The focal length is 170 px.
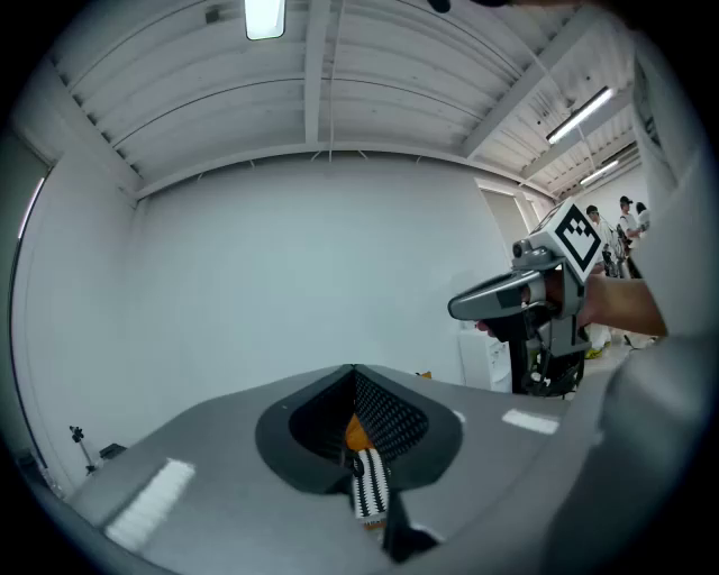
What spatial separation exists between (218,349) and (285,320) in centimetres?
57.4

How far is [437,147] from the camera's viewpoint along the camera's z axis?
1605 millimetres

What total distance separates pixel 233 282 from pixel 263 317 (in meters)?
0.366

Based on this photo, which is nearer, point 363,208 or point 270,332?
point 270,332

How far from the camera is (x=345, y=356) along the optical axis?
1153mm

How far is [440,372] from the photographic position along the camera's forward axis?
1.250 metres

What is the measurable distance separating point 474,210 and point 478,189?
1.603 ft

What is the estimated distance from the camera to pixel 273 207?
1288 mm

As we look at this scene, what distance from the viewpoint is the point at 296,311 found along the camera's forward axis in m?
1.157

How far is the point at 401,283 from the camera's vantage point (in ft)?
4.418

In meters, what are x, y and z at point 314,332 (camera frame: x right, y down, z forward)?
(-0.314, 0.342, 1.148)

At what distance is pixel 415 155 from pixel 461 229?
1.107 meters

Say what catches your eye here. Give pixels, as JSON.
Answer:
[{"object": "striped cover", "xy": [371, 489]}]

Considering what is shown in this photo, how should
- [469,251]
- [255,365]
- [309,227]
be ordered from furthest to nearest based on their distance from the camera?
[469,251] > [309,227] > [255,365]

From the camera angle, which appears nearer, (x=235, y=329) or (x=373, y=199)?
(x=235, y=329)

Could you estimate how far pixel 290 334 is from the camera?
1117mm

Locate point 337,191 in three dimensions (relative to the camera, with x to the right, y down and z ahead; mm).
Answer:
(-191, -853, 1430)

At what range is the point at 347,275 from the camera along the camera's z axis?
1280 mm
